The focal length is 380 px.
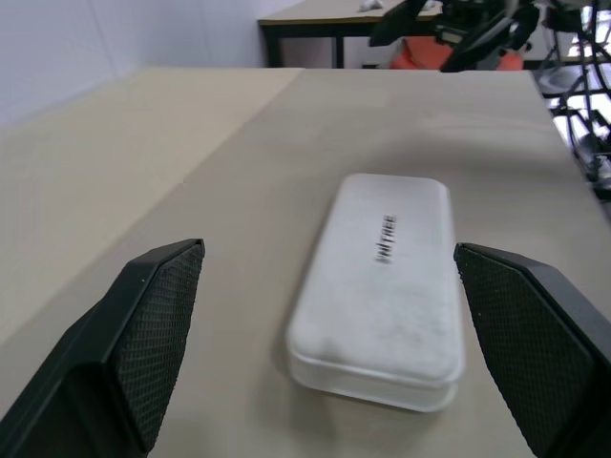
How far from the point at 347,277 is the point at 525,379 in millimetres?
125

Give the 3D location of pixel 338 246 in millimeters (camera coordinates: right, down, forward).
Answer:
(19, 9, 218)

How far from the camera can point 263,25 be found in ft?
3.608

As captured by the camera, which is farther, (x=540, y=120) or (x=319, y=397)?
(x=540, y=120)

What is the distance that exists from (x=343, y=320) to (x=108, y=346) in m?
0.124

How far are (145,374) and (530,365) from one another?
0.230 feet

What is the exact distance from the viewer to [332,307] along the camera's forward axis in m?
0.177

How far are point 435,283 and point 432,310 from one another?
20mm

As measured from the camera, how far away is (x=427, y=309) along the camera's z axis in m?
0.173

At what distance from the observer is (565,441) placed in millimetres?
61

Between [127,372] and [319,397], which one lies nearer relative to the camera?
[127,372]

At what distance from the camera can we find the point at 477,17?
0.293 meters

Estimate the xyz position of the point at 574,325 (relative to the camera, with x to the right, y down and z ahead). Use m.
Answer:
(0.043, 0.015, 0.061)

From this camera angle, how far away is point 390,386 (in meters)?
0.155

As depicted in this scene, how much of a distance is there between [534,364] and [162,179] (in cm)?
35.3

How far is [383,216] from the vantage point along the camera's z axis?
0.240 m

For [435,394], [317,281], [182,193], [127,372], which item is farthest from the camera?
[182,193]

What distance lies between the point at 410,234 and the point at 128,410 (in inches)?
7.40

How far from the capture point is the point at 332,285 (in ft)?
0.625

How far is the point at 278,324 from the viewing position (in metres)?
0.205

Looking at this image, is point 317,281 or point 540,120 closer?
point 317,281

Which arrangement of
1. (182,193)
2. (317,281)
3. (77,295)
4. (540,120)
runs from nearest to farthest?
(317,281) → (77,295) → (182,193) → (540,120)

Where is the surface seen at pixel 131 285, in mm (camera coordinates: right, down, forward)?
(-31, 10, 68)
